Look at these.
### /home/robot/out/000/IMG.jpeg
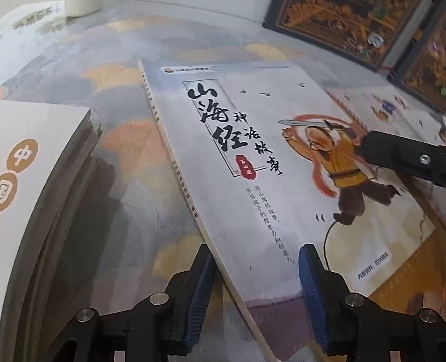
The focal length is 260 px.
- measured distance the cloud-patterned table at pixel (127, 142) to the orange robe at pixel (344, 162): 15.4cm.
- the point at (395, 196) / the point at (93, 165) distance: 21.5cm.
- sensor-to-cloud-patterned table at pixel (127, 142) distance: 16.0cm.
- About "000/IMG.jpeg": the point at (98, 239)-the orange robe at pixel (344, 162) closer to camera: The point at (98, 239).
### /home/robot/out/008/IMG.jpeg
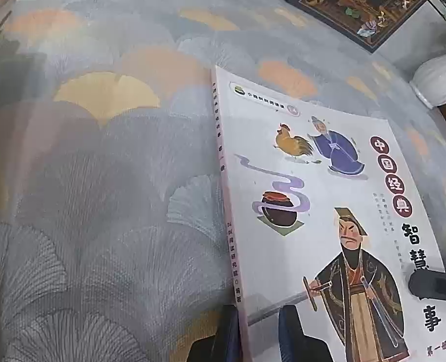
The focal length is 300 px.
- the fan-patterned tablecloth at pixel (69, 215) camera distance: 10.8cm.
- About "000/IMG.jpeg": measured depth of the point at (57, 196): 9.4cm.
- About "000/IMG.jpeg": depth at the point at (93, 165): 14.0cm.
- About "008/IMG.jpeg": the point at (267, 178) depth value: 16.2cm.
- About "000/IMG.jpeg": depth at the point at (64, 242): 11.7cm.
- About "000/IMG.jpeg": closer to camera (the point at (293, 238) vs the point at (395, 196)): The point at (293, 238).
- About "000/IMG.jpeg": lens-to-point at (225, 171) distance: 15.0cm.
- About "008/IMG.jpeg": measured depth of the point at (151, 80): 17.0cm.
